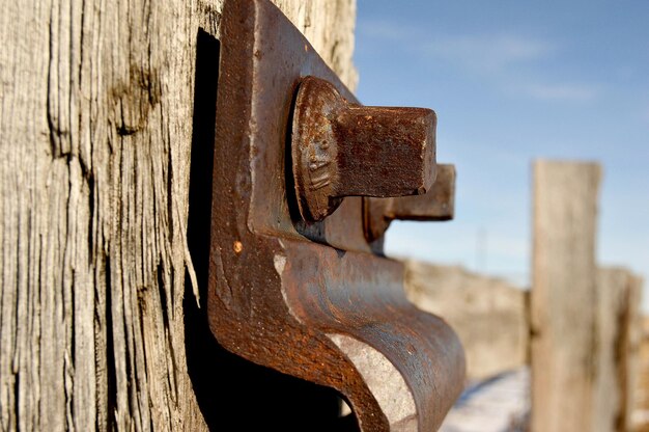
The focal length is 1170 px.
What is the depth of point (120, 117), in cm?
30.3
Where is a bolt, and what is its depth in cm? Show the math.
Location: (357, 150)
Edge pixels: (291, 146), (434, 154)
Apparent size = √((434 - 291)² + (154 - 146)²) = 143 px
Physical size ≈ 4.0 cm
Depth = focal length · physical size / apparent size = 1170 · 4.0 / 143 = 32.7 cm
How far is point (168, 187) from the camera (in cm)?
31.0
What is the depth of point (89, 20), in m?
0.298
